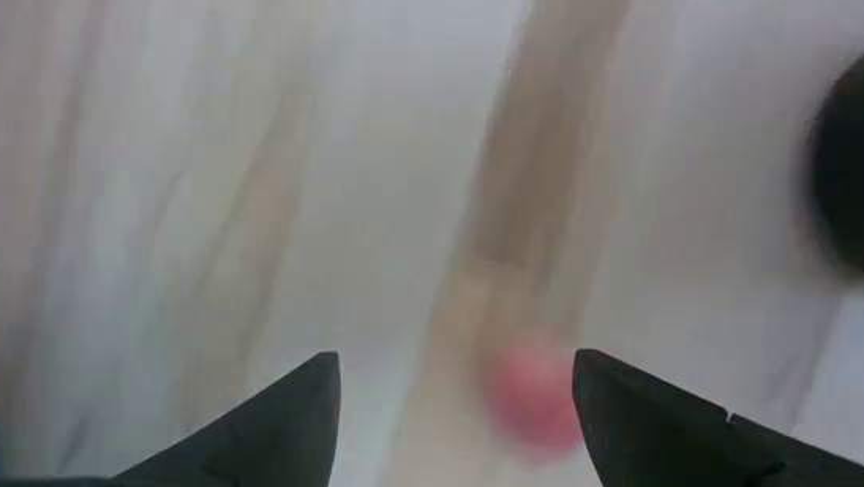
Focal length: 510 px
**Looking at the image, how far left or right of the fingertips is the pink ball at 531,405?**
2.6 centimetres to the right.

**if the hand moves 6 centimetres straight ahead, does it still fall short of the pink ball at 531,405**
No.

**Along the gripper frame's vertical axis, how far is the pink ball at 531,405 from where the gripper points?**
3.3 centimetres down.

